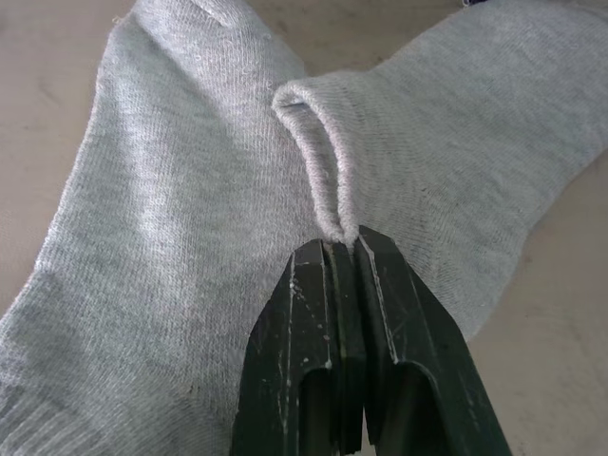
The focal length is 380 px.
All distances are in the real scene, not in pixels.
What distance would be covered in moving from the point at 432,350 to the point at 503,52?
126 mm

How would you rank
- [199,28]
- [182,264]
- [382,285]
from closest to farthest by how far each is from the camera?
[382,285] → [182,264] → [199,28]

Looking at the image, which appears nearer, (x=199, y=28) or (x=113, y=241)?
(x=113, y=241)

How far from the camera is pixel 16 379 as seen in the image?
7.3 cm

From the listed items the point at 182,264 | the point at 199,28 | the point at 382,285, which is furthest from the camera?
the point at 199,28

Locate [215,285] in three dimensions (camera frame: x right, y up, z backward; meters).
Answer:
(-0.021, -0.014, -0.089)

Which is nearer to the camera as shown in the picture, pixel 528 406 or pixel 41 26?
pixel 528 406

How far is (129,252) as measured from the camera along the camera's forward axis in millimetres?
91

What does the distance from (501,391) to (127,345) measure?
93 mm

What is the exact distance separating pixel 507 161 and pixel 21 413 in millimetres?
143

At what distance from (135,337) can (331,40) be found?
123mm

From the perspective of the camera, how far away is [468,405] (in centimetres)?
5.3

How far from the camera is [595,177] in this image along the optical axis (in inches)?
5.08

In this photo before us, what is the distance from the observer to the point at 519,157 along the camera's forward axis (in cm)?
12.4

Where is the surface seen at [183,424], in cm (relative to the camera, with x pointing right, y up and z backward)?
(-2.5, -4.1, -7.6)

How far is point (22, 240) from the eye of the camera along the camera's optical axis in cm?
9.2

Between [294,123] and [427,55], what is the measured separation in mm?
64

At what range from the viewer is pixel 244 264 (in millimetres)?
93

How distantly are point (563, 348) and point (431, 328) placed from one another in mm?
67

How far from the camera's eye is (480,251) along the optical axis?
4.24 inches

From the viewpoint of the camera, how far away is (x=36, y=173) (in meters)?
0.10

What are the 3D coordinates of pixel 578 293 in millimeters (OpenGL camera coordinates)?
(80, -20, -108)

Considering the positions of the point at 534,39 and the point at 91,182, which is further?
the point at 534,39
